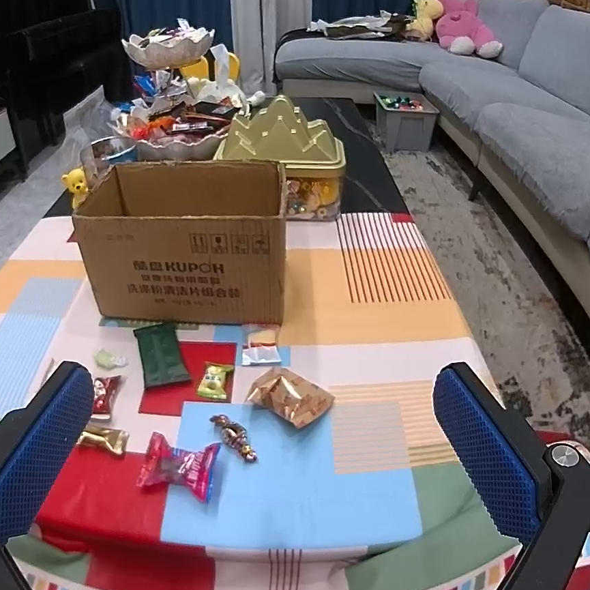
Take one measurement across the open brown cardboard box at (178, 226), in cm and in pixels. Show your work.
Real size ≈ 21.4 cm
Opposite edges: (178, 161), (178, 322)
Size in pixels = 322 − 161 = 161 px
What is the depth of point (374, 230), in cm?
67.4
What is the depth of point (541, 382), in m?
0.82
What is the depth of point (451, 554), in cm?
25.0
